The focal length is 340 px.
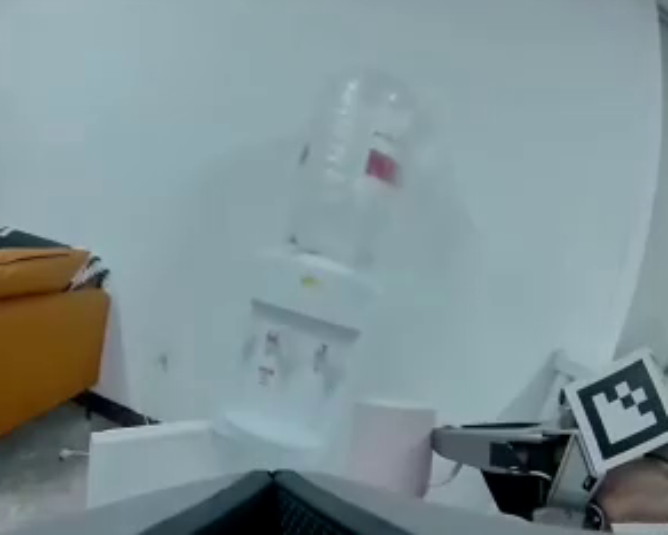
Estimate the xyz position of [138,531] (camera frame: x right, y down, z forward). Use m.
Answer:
(-0.043, 0.060, 0.057)

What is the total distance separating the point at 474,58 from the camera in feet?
3.548

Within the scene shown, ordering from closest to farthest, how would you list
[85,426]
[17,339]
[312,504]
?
[312,504] → [17,339] → [85,426]

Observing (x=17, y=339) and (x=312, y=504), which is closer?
(x=312, y=504)

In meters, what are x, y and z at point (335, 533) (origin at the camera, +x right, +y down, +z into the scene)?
(0.003, 0.064, 0.070)

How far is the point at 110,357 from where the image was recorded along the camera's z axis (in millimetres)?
1113

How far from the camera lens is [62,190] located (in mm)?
1100

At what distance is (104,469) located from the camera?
549mm

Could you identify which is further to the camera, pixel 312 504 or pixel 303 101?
pixel 303 101

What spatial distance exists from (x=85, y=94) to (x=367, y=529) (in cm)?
161.2

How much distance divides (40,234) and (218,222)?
0.805 m

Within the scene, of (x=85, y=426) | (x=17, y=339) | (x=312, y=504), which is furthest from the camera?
(x=85, y=426)

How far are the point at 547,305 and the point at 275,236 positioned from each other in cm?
92.3

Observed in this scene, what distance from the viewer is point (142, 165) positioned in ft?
3.601

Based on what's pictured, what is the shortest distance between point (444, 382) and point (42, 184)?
171.5cm

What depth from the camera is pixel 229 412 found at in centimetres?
73.9

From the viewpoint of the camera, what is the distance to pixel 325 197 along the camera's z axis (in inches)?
30.84

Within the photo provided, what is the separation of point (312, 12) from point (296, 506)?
1392 mm

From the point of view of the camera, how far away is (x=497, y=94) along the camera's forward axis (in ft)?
3.550

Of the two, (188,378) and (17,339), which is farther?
(188,378)

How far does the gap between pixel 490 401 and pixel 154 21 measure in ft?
6.092

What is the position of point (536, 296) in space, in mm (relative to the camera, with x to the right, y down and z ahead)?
(668, 82, 1091)

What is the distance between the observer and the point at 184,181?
1.096 meters
